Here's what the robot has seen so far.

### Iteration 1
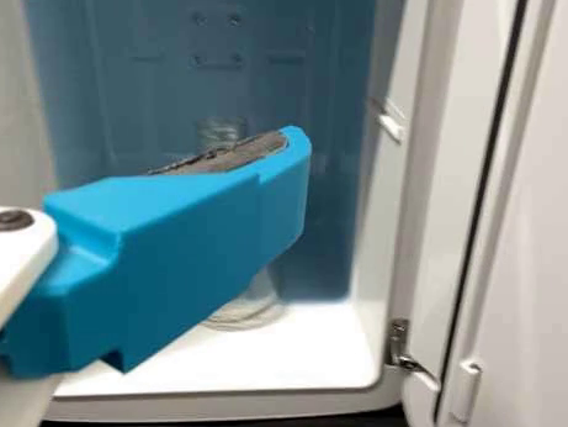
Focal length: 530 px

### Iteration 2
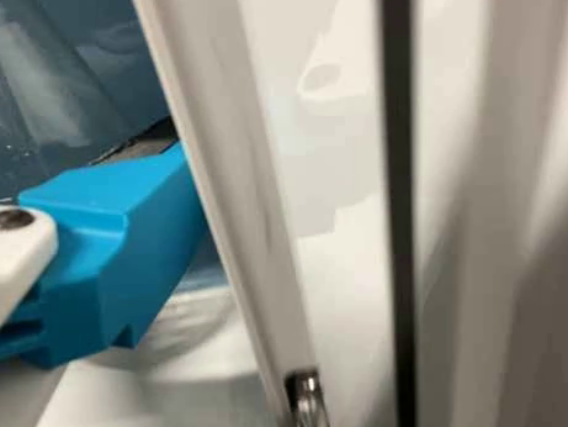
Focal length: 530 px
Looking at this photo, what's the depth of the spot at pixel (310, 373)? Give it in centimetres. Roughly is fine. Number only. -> 13
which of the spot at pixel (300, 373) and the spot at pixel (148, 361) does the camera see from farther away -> spot at pixel (148, 361)
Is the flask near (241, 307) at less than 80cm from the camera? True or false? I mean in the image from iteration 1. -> true
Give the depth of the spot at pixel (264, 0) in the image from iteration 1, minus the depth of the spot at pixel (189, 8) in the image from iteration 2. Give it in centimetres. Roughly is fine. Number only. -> 34
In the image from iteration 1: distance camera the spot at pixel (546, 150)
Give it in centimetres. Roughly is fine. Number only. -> 22
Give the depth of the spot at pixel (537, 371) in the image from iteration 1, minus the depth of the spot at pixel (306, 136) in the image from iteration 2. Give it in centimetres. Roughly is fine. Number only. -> 17
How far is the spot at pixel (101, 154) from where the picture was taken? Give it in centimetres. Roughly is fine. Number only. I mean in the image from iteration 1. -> 45
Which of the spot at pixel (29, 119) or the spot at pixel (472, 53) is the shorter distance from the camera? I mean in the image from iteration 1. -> spot at pixel (472, 53)
